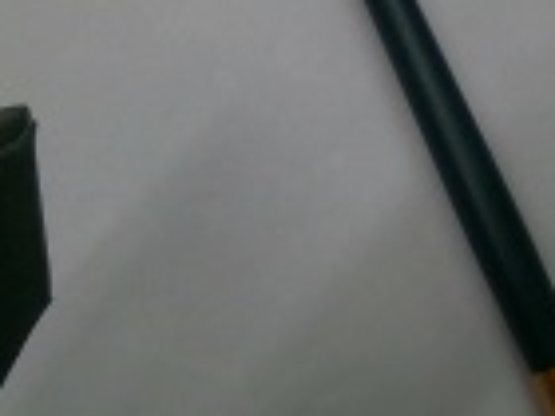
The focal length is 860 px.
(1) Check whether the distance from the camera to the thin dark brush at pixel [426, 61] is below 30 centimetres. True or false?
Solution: true
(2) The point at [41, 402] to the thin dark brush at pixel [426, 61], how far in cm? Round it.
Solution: 7 centimetres
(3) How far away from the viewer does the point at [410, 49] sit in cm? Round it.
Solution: 12 centimetres
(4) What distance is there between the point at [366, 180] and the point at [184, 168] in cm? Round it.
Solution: 3 centimetres
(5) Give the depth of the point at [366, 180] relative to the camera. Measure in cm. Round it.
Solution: 13 centimetres
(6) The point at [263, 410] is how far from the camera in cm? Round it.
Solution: 12 centimetres
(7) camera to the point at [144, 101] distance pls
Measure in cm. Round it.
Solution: 13 centimetres
